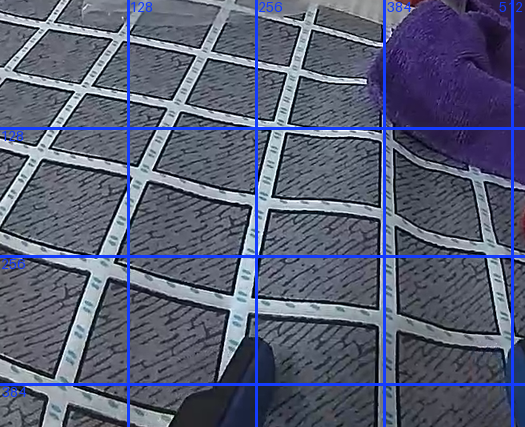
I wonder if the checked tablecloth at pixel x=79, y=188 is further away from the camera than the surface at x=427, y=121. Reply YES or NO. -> NO.
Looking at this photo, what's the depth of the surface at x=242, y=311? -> 13.6 cm.
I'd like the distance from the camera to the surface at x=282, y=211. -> 16.0 cm.
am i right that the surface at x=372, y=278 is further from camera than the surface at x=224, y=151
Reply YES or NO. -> NO.
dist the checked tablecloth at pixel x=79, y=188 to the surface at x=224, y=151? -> 5.4 cm.
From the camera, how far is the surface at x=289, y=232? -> 15.5 cm.
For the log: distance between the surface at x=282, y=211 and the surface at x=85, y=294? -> 6.8 cm.
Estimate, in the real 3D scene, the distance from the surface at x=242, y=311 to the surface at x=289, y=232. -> 3.2 cm.
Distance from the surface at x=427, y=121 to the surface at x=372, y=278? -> 7.8 cm.
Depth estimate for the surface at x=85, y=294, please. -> 13.2 cm.
